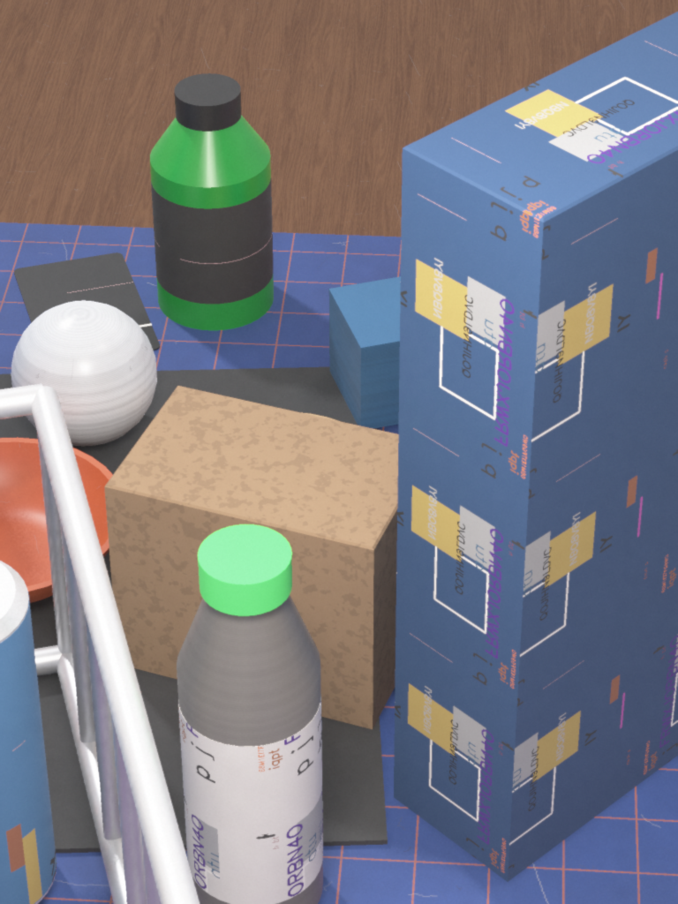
Input: Depth estimate for the bottle at (x=251, y=727), please.
Options: 389 millimetres | 808 millimetres
Output: 808 millimetres
Input: I want to know how far the spot at pixel (x=640, y=687) is from the camera.
Options: 894 millimetres | 452 millimetres | 1770 millimetres
Output: 894 millimetres
Input: Not the pixel distance, the real one: how far is the box at (x=279, y=489) from the bottle at (x=251, y=727)?
Options: 37 millimetres | 72 millimetres | 19 millimetres | 137 millimetres
Output: 137 millimetres
Input: What's the distance from my viewpoint to the ball at (x=89, y=368)?
Options: 1753 millimetres | 1051 millimetres
Output: 1051 millimetres
Input: 1600 millimetres: is the spot at pixel (x=102, y=163) farther than that from the camera?
Options: No | Yes
Output: Yes
Input: Guess how far the spot at pixel (x=321, y=863) is from the lens.
Options: 433 millimetres | 875 millimetres
Output: 875 millimetres
Input: Has the box at (x=279, y=489) got more than 700 millimetres of space between it and the camera?
Options: No | Yes
Output: Yes
